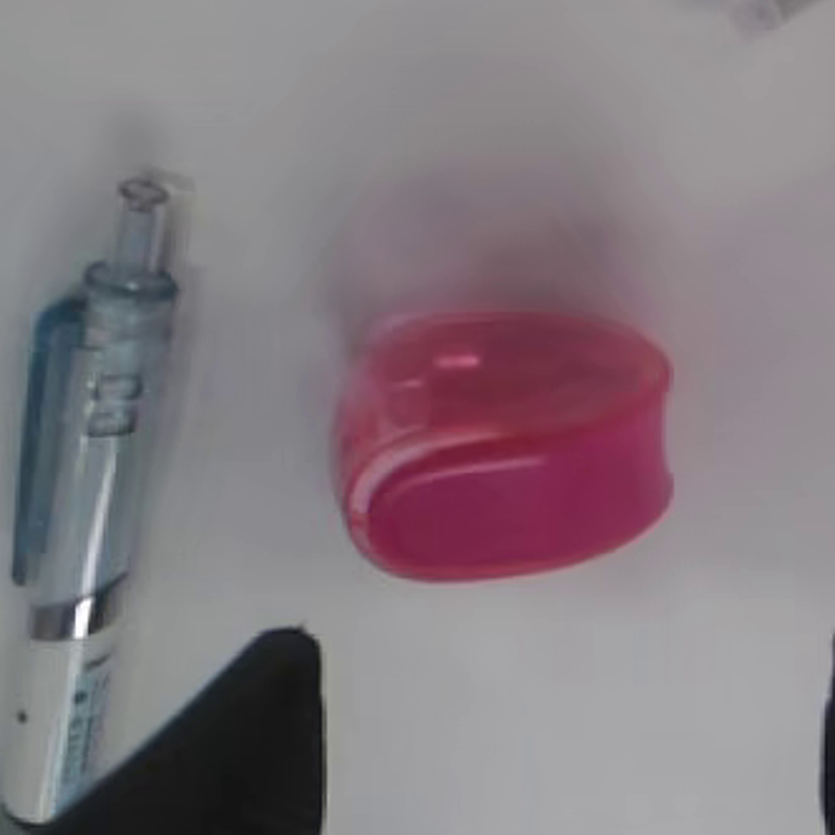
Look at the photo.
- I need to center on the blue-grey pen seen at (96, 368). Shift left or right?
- Left
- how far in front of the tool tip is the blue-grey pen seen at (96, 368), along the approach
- 3.9 centimetres
